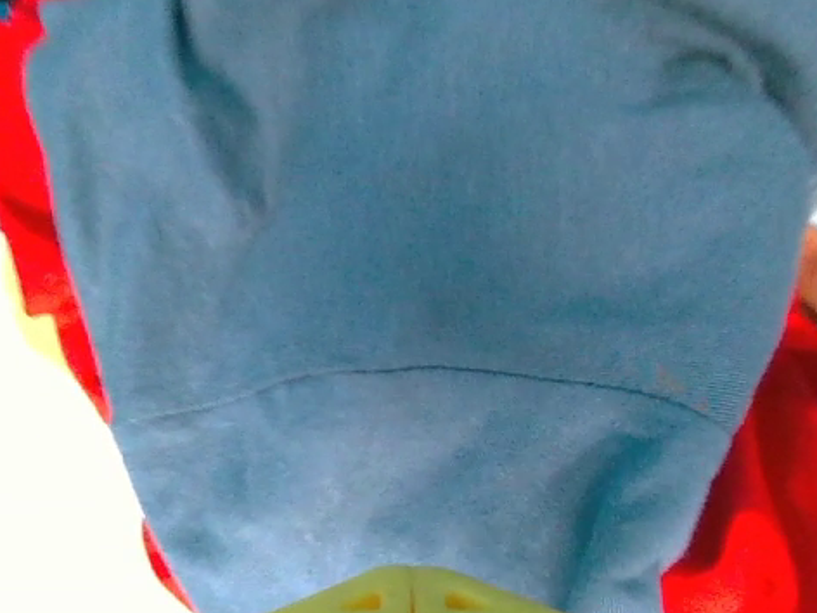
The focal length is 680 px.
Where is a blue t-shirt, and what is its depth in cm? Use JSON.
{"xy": [435, 220], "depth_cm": 14.5}
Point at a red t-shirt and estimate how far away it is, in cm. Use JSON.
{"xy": [816, 568], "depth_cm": 12.2}
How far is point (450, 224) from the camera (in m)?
0.14
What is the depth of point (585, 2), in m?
0.15
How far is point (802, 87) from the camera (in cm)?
15.0
